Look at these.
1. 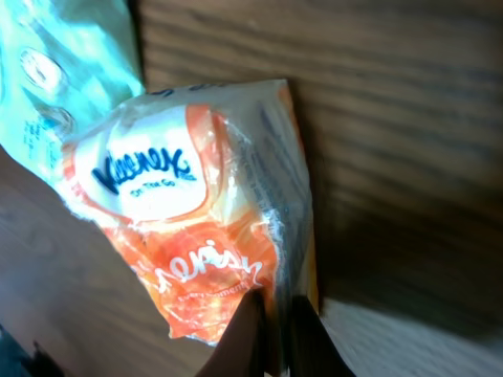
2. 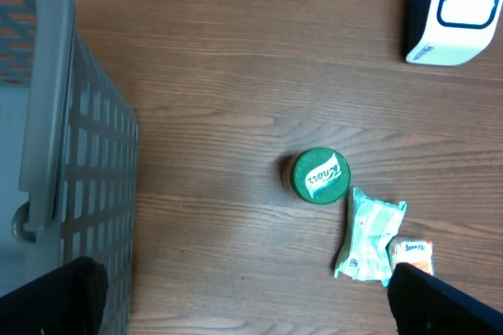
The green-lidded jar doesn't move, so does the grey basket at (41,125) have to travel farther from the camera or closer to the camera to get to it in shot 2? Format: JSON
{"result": "farther"}
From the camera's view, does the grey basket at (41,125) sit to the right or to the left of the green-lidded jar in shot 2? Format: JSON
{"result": "left"}
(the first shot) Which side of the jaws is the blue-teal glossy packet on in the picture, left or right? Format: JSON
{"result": "left"}
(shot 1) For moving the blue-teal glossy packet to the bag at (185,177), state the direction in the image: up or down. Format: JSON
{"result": "down"}
